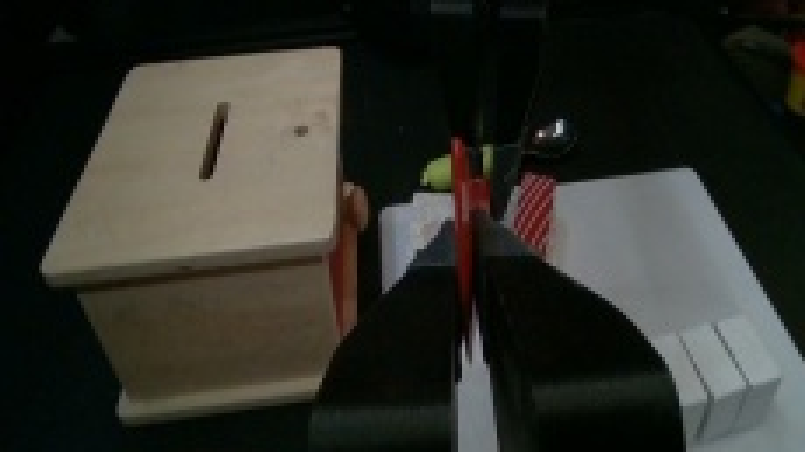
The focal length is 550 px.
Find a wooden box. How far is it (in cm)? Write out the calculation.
Position in the image: (197, 233)
Endpoints: (54, 236), (334, 236)
Size in pixels = 334 − 54 = 280 px
Real size ≈ 14.3 cm
Distance from the camera = focal length × real size ÷ size in pixels = 550 × 14.3 ÷ 280 = 28.1 cm
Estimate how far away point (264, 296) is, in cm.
30.1
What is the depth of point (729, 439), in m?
0.323
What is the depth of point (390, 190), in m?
0.455
